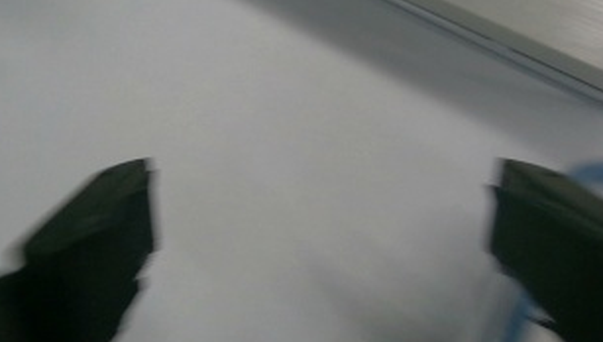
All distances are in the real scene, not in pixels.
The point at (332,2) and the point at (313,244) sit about 14.0 cm from each other.
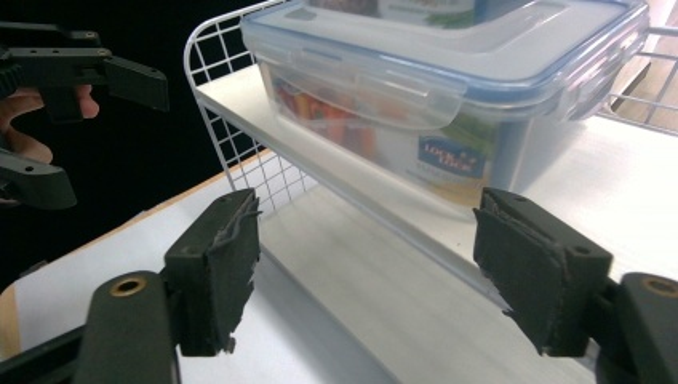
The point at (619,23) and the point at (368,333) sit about 28.0 cm from each other.
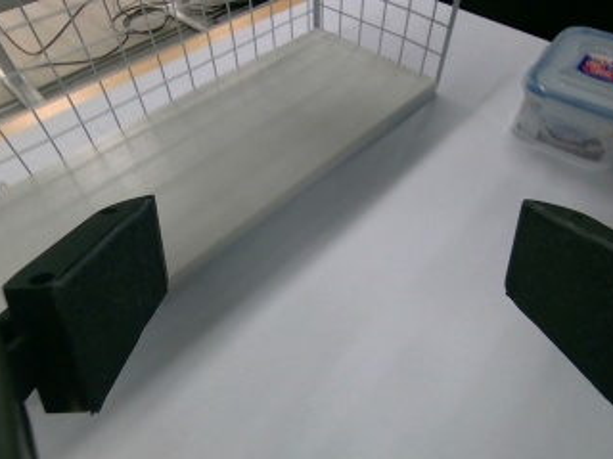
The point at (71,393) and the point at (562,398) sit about 24.0 cm from each other.
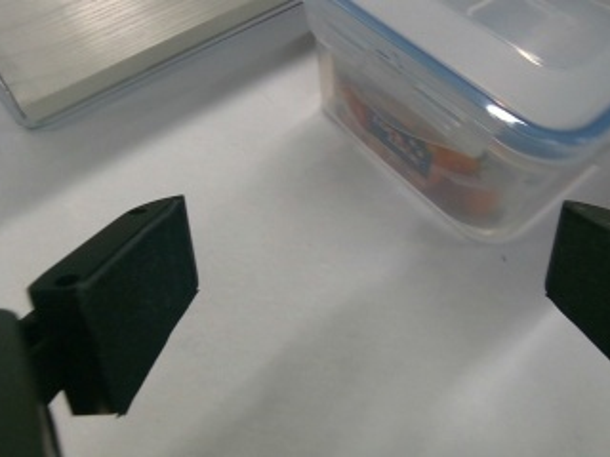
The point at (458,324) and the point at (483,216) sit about 4.5 cm from each other.
